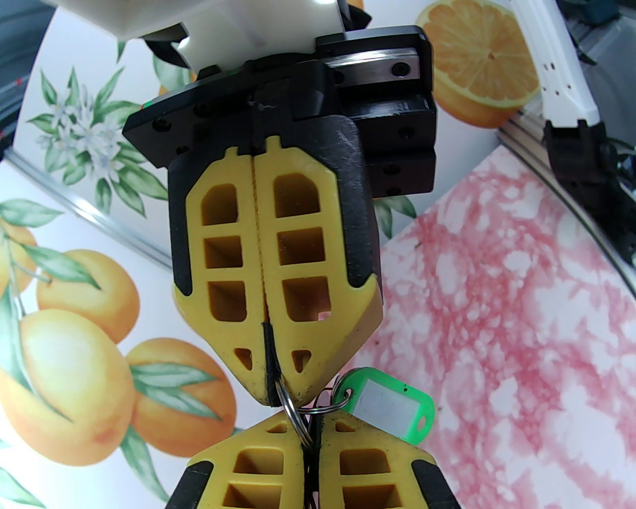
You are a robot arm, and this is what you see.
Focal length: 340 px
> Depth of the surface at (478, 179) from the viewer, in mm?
Approximately 553 millimetres.
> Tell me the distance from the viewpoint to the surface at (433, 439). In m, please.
That's 0.370 metres.
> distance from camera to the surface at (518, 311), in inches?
The surface at (518, 311) sits about 14.5 inches away.
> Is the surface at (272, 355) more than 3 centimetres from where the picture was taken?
Yep
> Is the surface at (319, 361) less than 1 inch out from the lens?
Nope
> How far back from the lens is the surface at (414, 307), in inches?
That's 21.2 inches.
